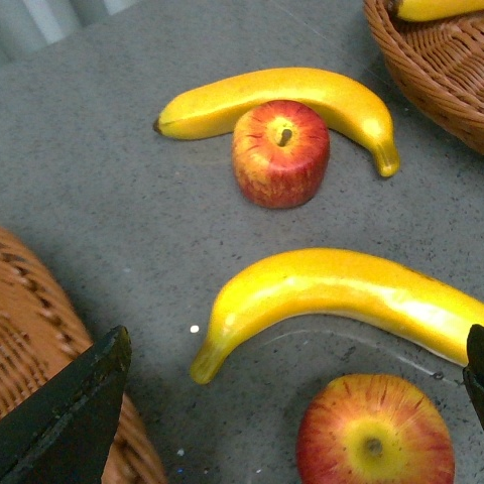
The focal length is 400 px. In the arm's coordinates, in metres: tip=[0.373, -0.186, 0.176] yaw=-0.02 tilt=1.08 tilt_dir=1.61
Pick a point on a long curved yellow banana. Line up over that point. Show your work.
Long curved yellow banana: pixel (357, 292)
Going straight down, the gripper lands at: (294, 423)
Offset right in the image ≈ 0.038 m
Offset up in the image ≈ 0.062 m
Image right, in the arm's axes = (cos(yaw), sin(yaw)) = (cos(-0.02), sin(-0.02)) = (1.000, -0.020)
Image up, in the arm's axes = (-sin(yaw), cos(yaw)) = (0.020, 1.000)
Move = offset right · image right + offset up · image up = 0.038 · (1.000, -0.020) + 0.062 · (0.020, 1.000) = (0.039, 0.061) m
Goal = tip + move = (0.373, -0.186) + (0.039, 0.061) = (0.412, -0.125) m
Distance to move = √(0.039² + 0.061²) = 0.072 m
Lined up before the move (within 0.02 m)? 0.072 ≥ 0.02, so no
